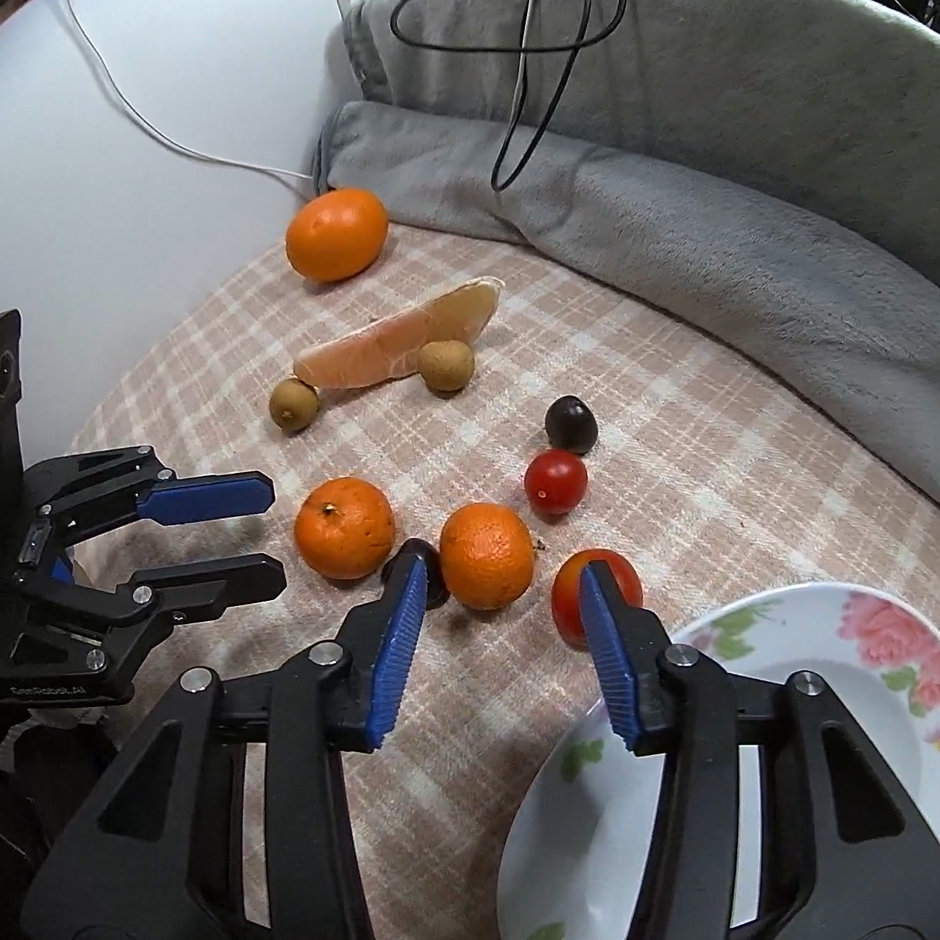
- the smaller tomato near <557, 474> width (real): 23mm
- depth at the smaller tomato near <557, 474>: 159mm
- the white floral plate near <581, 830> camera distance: 95mm
